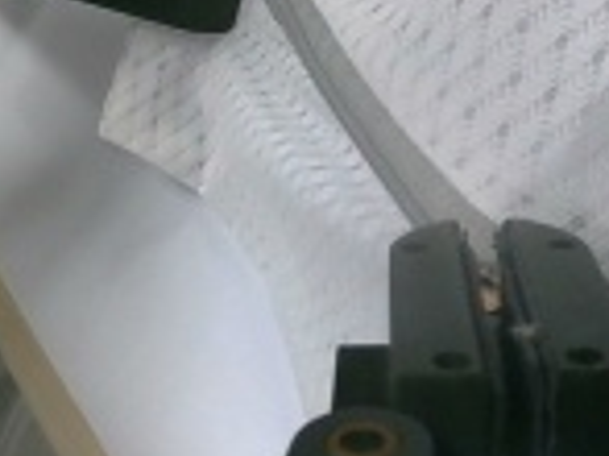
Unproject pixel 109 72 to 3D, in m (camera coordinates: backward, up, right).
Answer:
(-0.298, 0.050, -0.061)

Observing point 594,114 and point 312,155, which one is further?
point 312,155

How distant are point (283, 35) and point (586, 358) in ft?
0.50

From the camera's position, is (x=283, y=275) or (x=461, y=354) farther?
(x=283, y=275)

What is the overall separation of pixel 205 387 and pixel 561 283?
0.491 ft

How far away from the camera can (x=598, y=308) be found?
8.5 cm

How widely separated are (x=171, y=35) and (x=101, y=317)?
0.08 metres

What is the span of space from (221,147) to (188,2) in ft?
0.12

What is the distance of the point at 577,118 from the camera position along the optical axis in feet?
0.52

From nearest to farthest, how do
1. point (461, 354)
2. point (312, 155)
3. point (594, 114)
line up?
point (461, 354) → point (594, 114) → point (312, 155)

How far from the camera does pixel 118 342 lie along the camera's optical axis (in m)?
0.26

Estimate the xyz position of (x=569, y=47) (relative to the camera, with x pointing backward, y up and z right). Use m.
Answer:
(-0.163, 0.033, 0.049)

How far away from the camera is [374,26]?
0.649 ft

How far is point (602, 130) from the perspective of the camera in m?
0.16

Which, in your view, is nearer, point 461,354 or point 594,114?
point 461,354

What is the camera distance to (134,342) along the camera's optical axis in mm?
253

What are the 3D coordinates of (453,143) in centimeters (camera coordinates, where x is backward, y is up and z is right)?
(-17.8, 1.7, 3.0)

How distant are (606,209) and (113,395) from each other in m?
0.15

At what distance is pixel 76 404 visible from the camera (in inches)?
10.47

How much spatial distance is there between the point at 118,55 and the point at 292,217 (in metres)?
0.12

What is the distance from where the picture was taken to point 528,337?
0.276 ft

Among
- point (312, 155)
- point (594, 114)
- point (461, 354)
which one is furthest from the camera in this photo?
point (312, 155)

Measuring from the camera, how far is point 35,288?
29.7 centimetres
